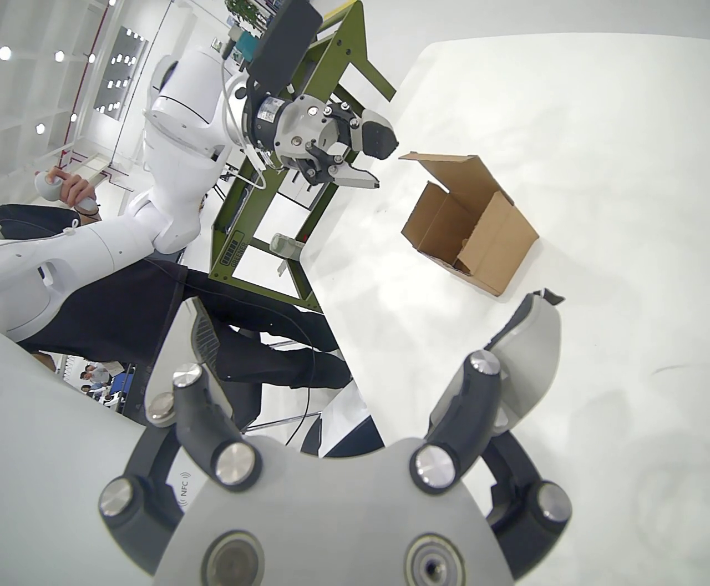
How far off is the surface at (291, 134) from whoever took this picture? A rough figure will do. approximately 281 mm
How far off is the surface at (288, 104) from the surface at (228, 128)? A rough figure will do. approximately 79 mm
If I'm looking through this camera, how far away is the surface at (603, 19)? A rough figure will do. approximately 854 mm
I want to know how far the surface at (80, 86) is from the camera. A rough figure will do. approximately 4355 mm
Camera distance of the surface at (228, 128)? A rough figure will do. approximately 301 mm
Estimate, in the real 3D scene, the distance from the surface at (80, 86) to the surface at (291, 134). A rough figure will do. approximately 7069 mm
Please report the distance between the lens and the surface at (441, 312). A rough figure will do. approximately 369 mm
